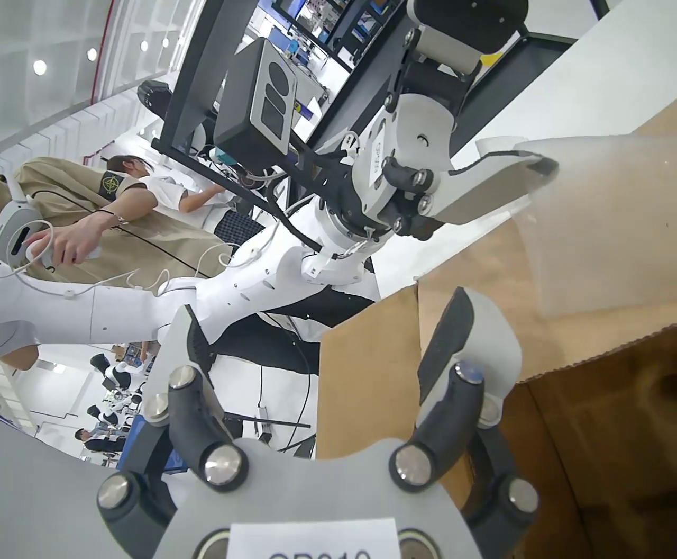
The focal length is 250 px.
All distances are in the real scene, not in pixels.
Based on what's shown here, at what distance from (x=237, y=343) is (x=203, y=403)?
2.444 ft

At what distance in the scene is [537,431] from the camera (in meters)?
0.22

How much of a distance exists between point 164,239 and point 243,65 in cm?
70.5

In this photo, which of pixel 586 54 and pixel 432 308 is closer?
pixel 432 308

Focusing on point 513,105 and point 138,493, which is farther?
point 513,105

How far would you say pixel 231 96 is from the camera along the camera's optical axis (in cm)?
13.8

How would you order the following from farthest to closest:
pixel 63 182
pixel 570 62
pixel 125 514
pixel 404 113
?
pixel 63 182
pixel 570 62
pixel 404 113
pixel 125 514

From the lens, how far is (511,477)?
6.7cm

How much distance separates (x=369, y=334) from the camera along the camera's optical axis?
9.25 inches

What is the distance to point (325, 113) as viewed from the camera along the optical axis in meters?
0.74

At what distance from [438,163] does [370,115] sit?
479 mm

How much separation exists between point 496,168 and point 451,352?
0.07 meters

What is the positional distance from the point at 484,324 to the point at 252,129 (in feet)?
0.46

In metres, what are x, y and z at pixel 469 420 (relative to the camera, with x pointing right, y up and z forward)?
(0.036, -0.034, 0.067)

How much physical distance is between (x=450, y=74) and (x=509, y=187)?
0.10m

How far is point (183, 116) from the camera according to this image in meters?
0.53

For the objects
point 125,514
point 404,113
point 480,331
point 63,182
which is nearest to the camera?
point 125,514

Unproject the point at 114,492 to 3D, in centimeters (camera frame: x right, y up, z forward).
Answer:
(-5.3, -4.9, 6.1)

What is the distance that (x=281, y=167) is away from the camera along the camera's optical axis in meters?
0.17

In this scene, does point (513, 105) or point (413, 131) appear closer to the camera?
point (413, 131)

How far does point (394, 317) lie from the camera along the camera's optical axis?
22.0cm

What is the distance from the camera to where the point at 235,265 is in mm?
364

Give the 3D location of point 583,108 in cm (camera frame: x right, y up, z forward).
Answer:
(34.0, 24.6, 30.5)
